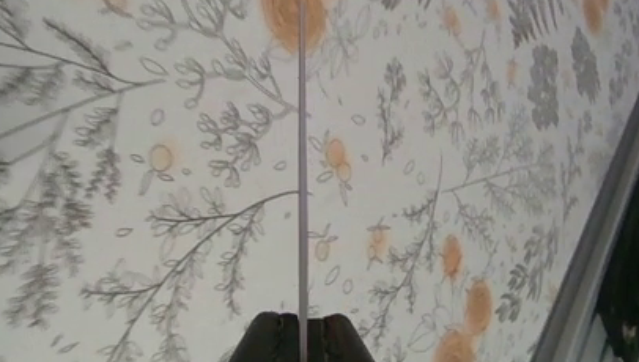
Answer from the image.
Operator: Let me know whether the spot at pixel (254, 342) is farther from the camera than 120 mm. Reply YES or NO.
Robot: NO
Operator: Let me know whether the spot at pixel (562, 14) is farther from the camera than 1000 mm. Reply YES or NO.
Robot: NO
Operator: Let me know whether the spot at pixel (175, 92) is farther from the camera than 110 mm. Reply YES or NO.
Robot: YES
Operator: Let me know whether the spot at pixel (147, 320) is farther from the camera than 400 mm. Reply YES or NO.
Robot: NO
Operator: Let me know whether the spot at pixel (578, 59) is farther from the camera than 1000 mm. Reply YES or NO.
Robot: NO
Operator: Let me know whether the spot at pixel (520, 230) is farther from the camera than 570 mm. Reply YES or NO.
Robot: NO
